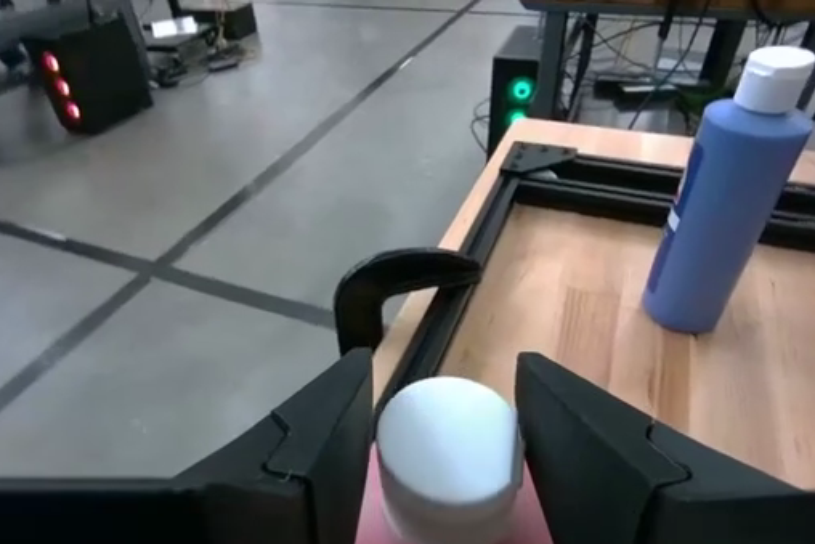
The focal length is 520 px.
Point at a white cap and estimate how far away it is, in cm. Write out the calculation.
Pixel: (777, 69)
Edges: (762, 113), (786, 46)
Apparent size = √((786 - 762)² + (113 - 46)²) = 71 px
Actual size ≈ 3.4 cm
Depth = focal length · actual size / apparent size = 520 · 3.4 / 71 = 24.9 cm
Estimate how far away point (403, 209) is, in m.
2.071
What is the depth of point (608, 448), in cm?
6.7
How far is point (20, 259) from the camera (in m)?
1.937
